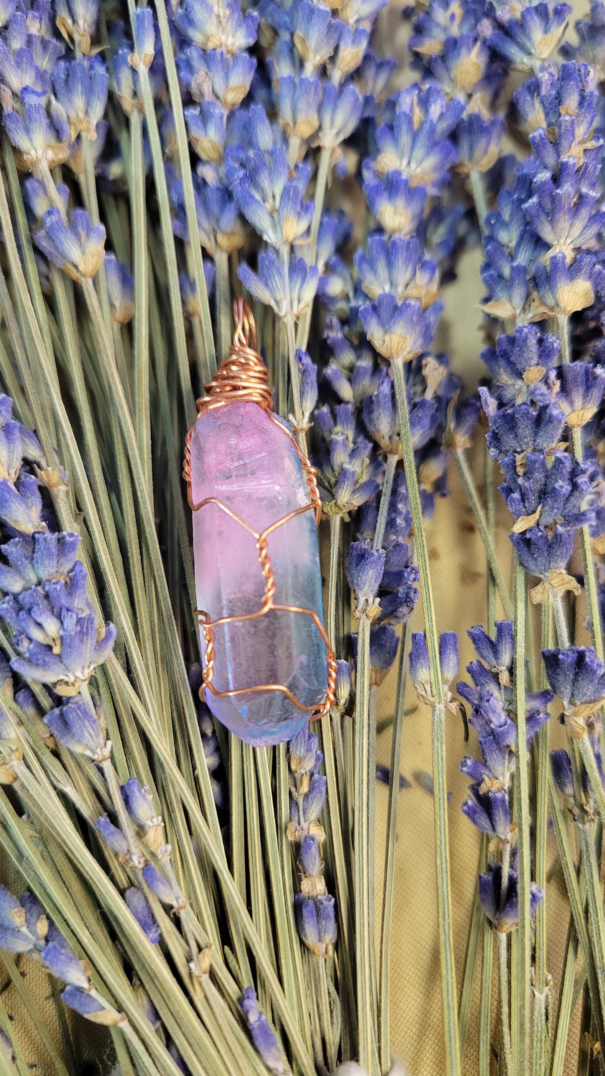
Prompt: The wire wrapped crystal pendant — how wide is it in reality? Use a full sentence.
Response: The estimated width of the wire wrapped crystal pendant is 0.5 in.

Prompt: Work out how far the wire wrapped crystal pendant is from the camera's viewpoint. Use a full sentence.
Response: The wire wrapped crystal pendant lies at roughly 4.7 in from the camera.

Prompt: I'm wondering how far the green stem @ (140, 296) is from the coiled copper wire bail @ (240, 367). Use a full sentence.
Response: A string stretched from the coiled copper wire bail @ (240, 367) to the green stem @ (140, 296) would measure 0.6 in.

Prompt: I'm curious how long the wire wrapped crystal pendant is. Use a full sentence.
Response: Taking its longest dimension, the wire wrapped crystal pendant measures about 1.9 in.

